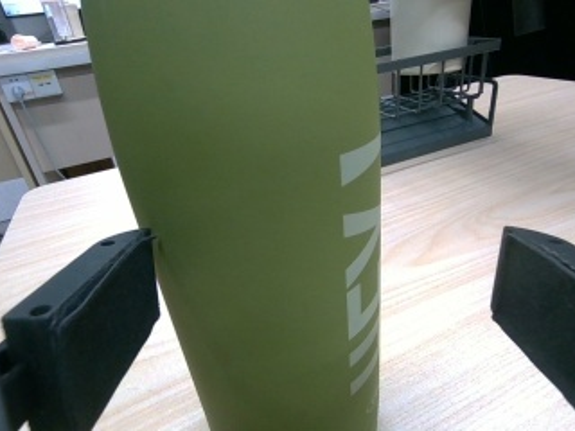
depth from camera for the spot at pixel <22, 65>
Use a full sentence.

In this image, the depth of the spot at pixel <22, 65> is roughly 131.5 cm.

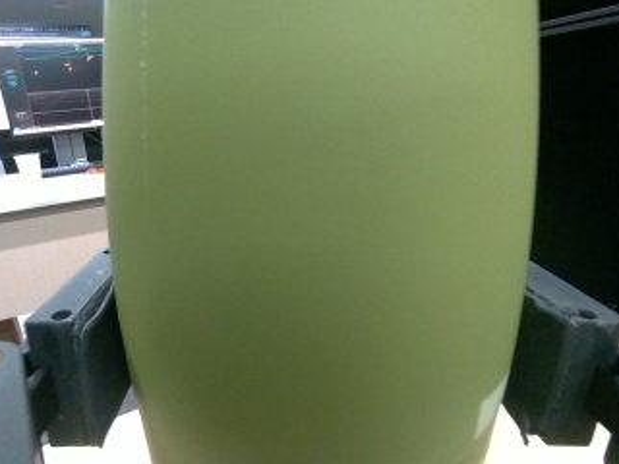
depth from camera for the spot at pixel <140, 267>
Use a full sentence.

In this image, the depth of the spot at pixel <140, 267> is roughly 5.8 cm.

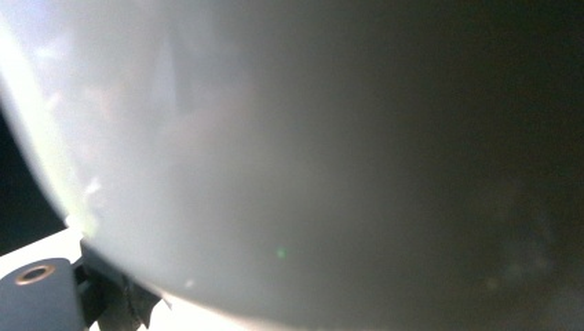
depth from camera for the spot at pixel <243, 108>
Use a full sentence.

In this image, the depth of the spot at pixel <243, 108> is roughly 5.9 cm.

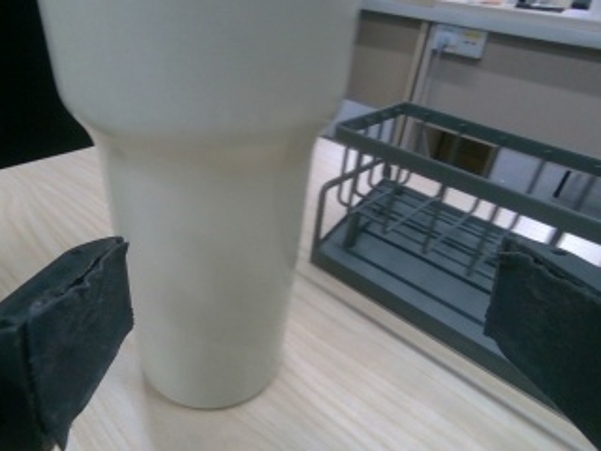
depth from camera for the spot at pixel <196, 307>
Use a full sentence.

In this image, the depth of the spot at pixel <196, 307> is roughly 15.7 cm.

